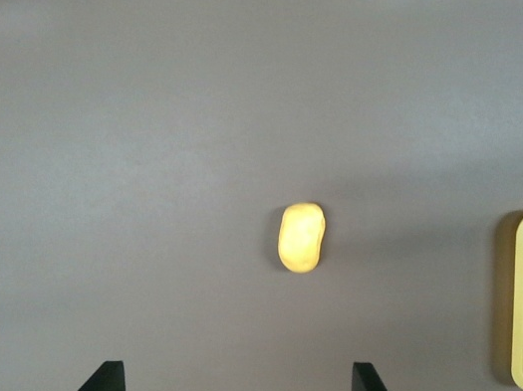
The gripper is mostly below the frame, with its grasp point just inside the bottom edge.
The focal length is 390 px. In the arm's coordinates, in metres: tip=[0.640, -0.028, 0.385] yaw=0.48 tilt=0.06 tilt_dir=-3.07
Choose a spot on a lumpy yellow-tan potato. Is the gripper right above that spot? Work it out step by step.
Lumpy yellow-tan potato: pixel (303, 218)
Where the gripper would land: (271, 268)
Gap right in the picture ≈ 0.042 m
Gap up in the picture ≈ 0.070 m
Picture right, in the arm's axes = (cos(yaw), sin(yaw)) = (cos(0.48), sin(0.48)) = (0.887, 0.462)
Picture up, in the arm's axes = (-sin(yaw), cos(yaw)) = (-0.462, 0.887)
Move = gap right × picture right + gap up × picture up = 0.042 × (0.887, 0.462) + 0.070 × (-0.462, 0.887) = (0.005, 0.081) m
Goal = tip + move = (0.640, -0.028) + (0.005, 0.081) = (0.645, 0.053) m
Distance to move = √(0.005² + 0.081²) = 0.081 m
Lined up (within 0.02 m)? 0.081 ≥ 0.02, so no
